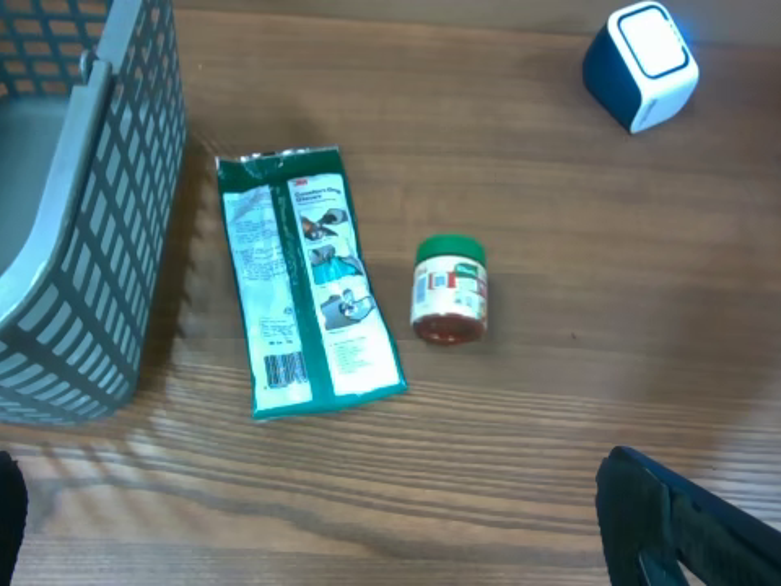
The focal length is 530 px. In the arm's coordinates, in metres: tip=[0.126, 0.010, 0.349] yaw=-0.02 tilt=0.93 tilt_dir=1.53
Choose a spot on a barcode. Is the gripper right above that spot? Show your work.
Barcode: at (283, 367)
Spot straight below the gripper: (309, 544)
Error right in the picture ≈ -0.025 m
Error up in the picture ≈ 0.144 m
Picture right, in the arm's axes = (cos(yaw), sin(yaw)) = (cos(-0.02), sin(-0.02)) = (1.000, -0.020)
Picture up, in the arm's axes = (-sin(yaw), cos(yaw)) = (0.020, 1.000)
Move = error right * picture right + error up * picture up = -0.025 * (1.000, -0.020) + 0.144 * (0.020, 1.000) = (-0.022, 0.144) m
New position = tip + move = (0.126, 0.010) + (-0.022, 0.144) = (0.104, 0.154) m
Length of the move = sqrt((-0.022)^2 + 0.144^2) = 0.146 m
Lined up (within 0.02 m)? 0.146 >= 0.02, so no
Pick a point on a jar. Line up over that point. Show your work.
Jar: at (449, 275)
Spot straight below the gripper: (309, 544)
Error right in the picture ≈ 0.118 m
Error up in the picture ≈ 0.210 m
Picture right, in the arm's axes = (cos(yaw), sin(yaw)) = (cos(-0.02), sin(-0.02)) = (1.000, -0.020)
Picture up, in the arm's axes = (-sin(yaw), cos(yaw)) = (0.020, 1.000)
Move = error right * picture right + error up * picture up = 0.118 * (1.000, -0.020) + 0.210 * (0.020, 1.000) = (0.122, 0.208) m
New position = tip + move = (0.126, 0.010) + (0.122, 0.208) = (0.248, 0.218) m
Length of the move = sqrt(0.122^2 + 0.208^2) = 0.241 m
Lined up to begin with (within 0.02 m)? 0.241 >= 0.02, so no
